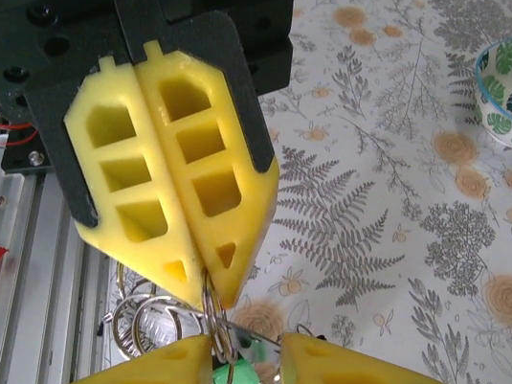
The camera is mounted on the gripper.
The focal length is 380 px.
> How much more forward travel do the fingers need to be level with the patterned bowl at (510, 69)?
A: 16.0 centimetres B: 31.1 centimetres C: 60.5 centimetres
B
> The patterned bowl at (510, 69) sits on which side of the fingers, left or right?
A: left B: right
B
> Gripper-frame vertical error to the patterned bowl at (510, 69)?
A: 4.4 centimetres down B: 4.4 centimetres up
B
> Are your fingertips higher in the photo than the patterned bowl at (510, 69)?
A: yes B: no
B
